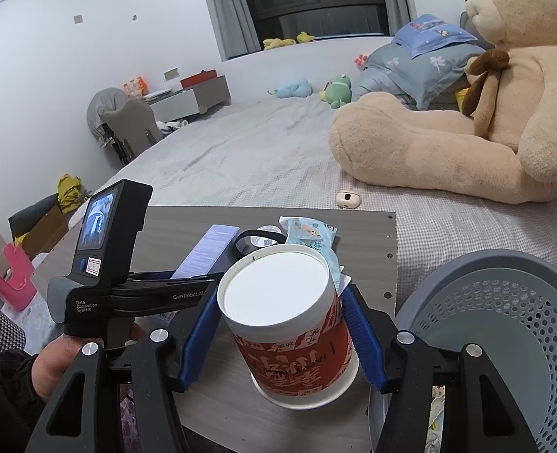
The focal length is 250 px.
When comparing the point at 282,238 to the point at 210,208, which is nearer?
the point at 282,238

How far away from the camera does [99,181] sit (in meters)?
1.664

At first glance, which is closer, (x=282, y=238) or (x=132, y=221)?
(x=132, y=221)

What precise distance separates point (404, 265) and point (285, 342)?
0.380 metres

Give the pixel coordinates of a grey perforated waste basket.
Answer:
(525, 338)

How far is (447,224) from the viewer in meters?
0.408

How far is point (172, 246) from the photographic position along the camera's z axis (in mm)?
358

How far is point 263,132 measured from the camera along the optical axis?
3.329 feet

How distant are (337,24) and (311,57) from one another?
90.0 centimetres

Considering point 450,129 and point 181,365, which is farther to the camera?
point 450,129

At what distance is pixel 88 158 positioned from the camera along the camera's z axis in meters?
1.539

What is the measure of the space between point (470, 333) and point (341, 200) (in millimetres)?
364

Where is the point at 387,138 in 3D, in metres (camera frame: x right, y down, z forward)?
(0.225, -0.183, 0.458)

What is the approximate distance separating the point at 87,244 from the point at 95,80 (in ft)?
7.617

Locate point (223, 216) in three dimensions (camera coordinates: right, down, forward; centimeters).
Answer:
(-8.8, -1.6, 39.2)

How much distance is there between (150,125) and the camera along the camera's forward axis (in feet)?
4.725

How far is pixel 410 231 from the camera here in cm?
42.2

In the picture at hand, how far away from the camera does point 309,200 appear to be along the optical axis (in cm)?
56.0
